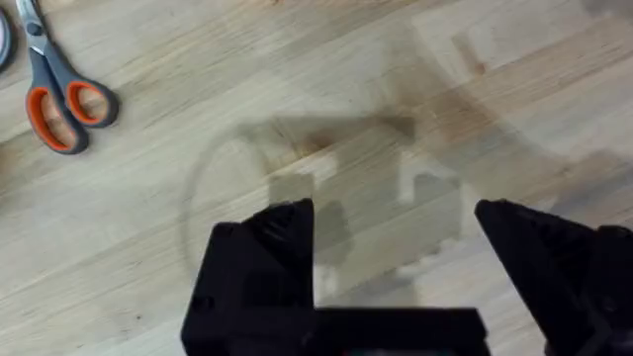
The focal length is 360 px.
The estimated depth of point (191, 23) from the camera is 0.347 m.
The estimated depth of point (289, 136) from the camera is 0.353 m.
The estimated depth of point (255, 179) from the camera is 0.355 m.
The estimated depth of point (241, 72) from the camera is 0.350 m.
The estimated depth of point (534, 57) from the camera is 0.350 m.
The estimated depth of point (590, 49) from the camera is 0.350 m.
